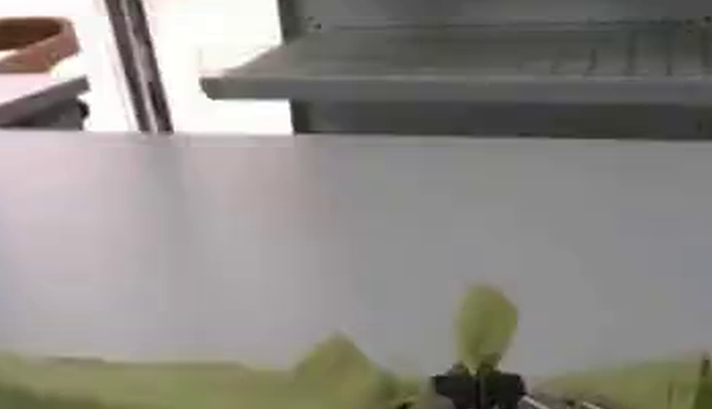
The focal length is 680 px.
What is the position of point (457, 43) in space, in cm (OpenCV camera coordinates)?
(18.8, -29.3, 124.4)

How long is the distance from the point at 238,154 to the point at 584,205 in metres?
0.31

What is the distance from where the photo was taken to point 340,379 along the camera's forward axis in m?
0.30

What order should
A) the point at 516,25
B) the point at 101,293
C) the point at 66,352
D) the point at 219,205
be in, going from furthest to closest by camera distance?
1. the point at 516,25
2. the point at 219,205
3. the point at 101,293
4. the point at 66,352

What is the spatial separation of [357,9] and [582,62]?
0.56 metres

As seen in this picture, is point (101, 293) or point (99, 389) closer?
point (99, 389)

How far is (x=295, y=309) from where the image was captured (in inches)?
14.33

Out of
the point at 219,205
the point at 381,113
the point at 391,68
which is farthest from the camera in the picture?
the point at 381,113

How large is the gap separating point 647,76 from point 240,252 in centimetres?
75.5

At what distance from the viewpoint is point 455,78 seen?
1.06 m

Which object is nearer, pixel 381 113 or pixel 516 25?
pixel 516 25

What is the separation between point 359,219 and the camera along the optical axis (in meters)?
0.46

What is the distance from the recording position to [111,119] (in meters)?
2.19

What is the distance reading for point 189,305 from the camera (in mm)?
385

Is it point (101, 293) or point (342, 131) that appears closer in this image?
point (101, 293)

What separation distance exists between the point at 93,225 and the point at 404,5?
103.4 centimetres

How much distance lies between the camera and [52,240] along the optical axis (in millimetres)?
492

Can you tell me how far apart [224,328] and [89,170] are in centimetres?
32.0

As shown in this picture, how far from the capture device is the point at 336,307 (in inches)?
14.19

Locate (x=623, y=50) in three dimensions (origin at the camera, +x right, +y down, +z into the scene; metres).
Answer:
(0.449, -0.261, 1.101)

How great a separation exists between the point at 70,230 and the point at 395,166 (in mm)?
237

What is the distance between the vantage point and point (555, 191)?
18.17 inches

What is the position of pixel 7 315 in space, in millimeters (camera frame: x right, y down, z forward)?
(-189, 62, 401)
